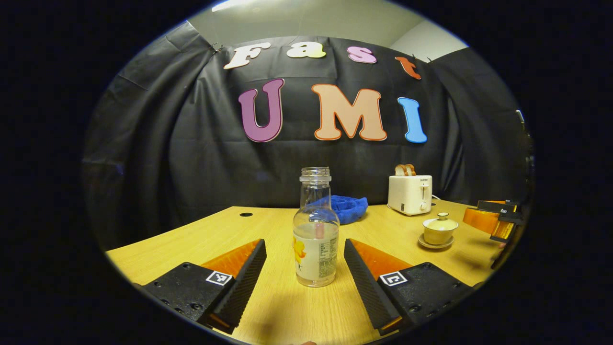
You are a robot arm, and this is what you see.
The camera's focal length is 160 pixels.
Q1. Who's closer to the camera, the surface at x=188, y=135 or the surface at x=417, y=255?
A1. The surface at x=417, y=255

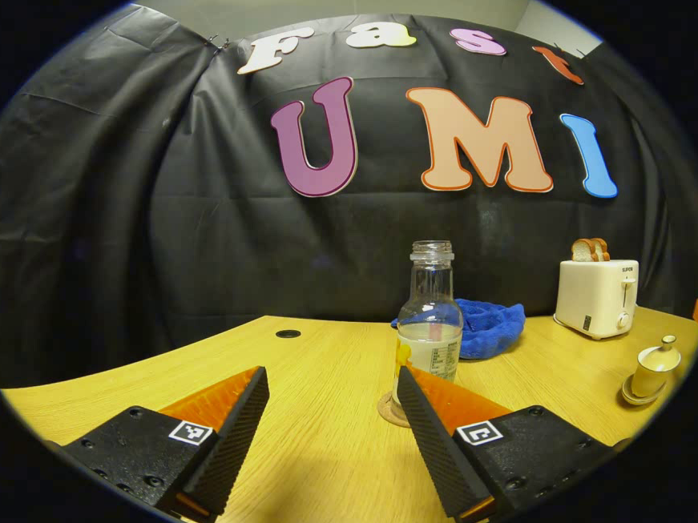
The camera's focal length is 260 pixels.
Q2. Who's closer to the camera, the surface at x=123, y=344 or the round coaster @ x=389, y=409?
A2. The round coaster @ x=389, y=409

